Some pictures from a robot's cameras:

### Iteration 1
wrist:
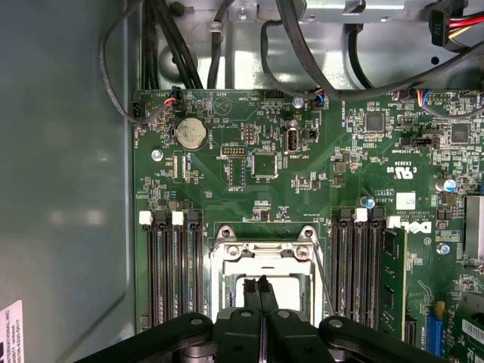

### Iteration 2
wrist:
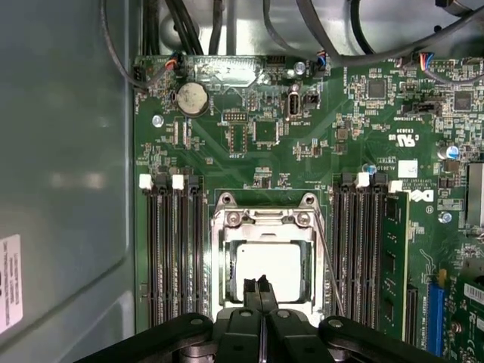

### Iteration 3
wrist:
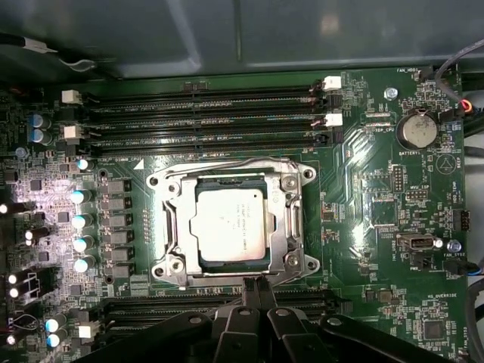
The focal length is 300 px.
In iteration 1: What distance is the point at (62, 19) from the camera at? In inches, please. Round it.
5 inches

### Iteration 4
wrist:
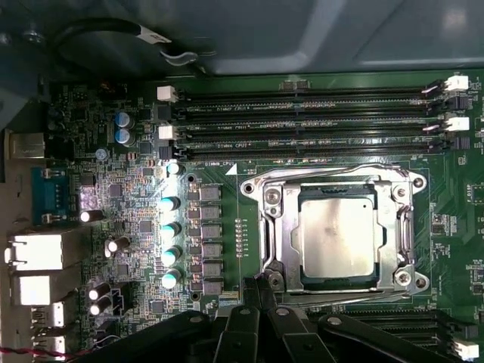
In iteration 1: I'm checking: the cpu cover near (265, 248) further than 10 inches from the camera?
no
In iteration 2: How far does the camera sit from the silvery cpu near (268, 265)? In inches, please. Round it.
8 inches
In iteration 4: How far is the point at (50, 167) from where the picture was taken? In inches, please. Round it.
7 inches
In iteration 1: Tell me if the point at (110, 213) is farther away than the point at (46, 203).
yes
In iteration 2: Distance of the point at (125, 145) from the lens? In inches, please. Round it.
8 inches
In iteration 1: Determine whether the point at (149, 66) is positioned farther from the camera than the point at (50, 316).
yes
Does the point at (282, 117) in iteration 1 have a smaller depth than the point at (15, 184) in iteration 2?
no
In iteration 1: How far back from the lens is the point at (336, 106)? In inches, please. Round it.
8 inches
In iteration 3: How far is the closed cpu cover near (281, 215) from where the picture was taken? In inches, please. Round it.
7 inches
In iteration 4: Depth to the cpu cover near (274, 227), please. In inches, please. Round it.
6 inches
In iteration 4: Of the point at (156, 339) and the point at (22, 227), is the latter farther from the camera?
yes
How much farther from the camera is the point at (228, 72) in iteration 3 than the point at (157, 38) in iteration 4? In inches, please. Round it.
2 inches
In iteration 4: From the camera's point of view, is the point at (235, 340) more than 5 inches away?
no
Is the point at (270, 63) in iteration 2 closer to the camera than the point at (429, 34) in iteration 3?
no
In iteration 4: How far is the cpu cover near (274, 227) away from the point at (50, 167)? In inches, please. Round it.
5 inches
